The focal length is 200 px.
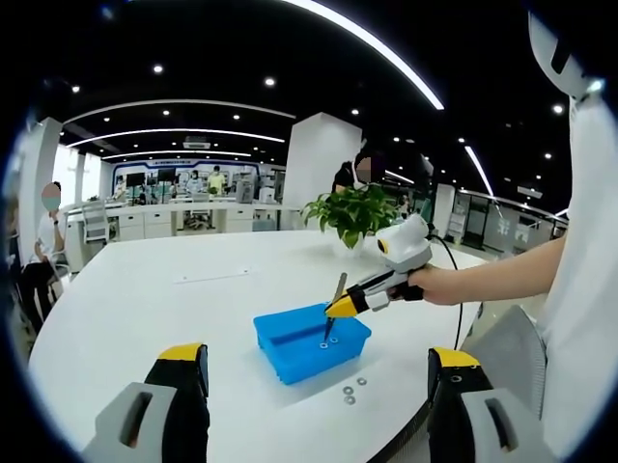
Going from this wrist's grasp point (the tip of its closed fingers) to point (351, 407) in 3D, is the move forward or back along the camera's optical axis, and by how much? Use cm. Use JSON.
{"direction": "forward", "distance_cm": 10.1}

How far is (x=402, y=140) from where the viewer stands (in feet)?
12.021

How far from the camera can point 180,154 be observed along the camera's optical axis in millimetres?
4438

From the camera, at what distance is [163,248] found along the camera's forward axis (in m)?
0.698

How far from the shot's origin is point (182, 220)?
12.778ft

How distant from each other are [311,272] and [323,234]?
667mm

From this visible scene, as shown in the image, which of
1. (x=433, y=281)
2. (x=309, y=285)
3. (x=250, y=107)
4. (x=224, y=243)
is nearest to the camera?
(x=433, y=281)

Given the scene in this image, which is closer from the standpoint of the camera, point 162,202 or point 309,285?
point 309,285

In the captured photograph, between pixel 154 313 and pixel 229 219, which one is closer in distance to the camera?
pixel 154 313

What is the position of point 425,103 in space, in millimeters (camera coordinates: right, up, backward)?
(1555, 2194, -2149)

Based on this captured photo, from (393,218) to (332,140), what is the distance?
110.80 inches

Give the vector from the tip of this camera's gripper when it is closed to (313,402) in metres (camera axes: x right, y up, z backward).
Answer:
(-0.014, -0.149, -0.106)

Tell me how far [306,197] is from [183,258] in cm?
274.4

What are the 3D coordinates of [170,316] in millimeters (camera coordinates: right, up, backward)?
(-319, -140, -328)

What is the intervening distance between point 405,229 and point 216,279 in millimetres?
513

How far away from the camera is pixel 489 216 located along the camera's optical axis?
13.536 feet

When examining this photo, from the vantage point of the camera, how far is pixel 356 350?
1.030 feet

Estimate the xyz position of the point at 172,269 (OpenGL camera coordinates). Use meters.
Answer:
(-0.483, -0.062, -0.532)

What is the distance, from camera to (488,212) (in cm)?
414.0

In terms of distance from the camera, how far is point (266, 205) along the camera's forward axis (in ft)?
9.628

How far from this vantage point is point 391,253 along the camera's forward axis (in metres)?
0.284

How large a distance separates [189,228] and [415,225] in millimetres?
5116

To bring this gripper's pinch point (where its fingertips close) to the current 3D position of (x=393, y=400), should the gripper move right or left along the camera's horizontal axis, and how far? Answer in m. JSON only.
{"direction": "right", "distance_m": 0.103}

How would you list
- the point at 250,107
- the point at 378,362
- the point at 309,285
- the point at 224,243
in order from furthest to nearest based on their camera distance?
the point at 250,107 → the point at 224,243 → the point at 309,285 → the point at 378,362

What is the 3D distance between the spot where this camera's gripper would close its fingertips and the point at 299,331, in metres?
0.273

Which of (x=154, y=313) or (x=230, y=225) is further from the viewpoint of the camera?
(x=230, y=225)

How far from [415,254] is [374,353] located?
20.1 centimetres
